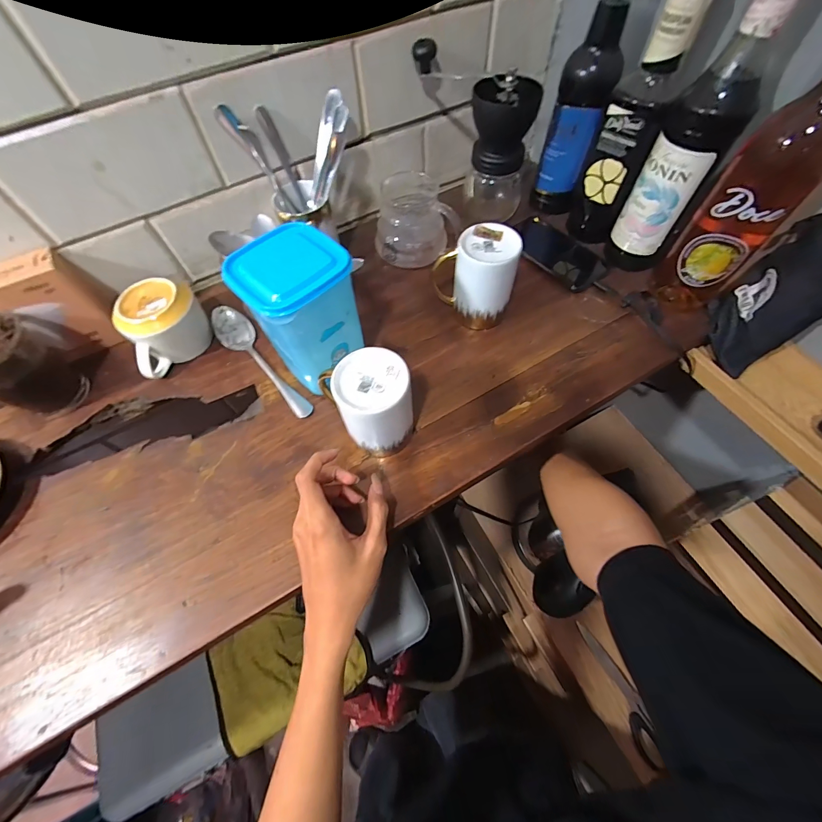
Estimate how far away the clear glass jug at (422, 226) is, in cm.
50.6
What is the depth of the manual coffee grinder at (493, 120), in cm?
50.4
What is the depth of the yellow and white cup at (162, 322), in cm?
43.7
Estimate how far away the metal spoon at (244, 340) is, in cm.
44.4
